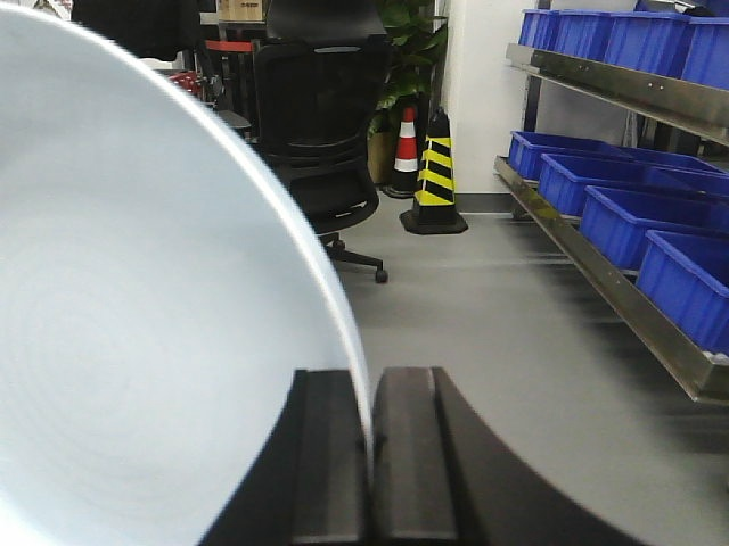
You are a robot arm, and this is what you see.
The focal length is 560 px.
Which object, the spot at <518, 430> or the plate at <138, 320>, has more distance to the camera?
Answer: spot at <518, 430>
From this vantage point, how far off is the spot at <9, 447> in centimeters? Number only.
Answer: 15.8
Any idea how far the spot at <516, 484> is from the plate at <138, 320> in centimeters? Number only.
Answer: 10.9
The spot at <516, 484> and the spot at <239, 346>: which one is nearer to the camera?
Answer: spot at <516, 484>
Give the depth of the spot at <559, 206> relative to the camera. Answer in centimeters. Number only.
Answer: 214.9
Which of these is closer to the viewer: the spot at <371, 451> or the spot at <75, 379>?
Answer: spot at <371, 451>
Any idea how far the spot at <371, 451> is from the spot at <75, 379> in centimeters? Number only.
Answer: 10.0
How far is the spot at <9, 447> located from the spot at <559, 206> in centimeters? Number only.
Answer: 217.0
